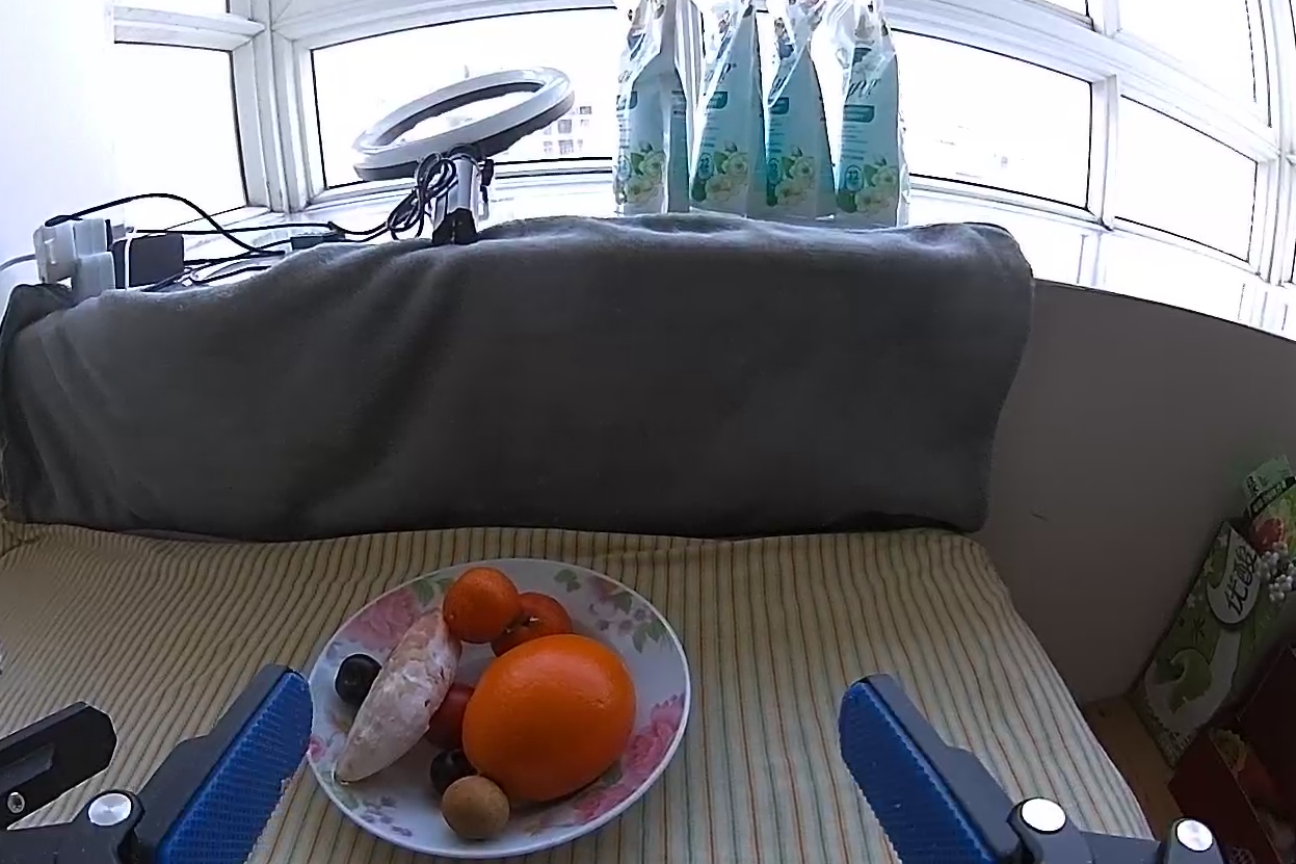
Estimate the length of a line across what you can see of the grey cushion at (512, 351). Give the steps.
Real size ≈ 18.9 cm
Edges: (512, 223), (514, 526)
Size in the image = √((514 - 512)² + (526 - 223)²) = 303 px
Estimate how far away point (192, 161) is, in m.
0.791
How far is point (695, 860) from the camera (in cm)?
22.1
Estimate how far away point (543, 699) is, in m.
0.229
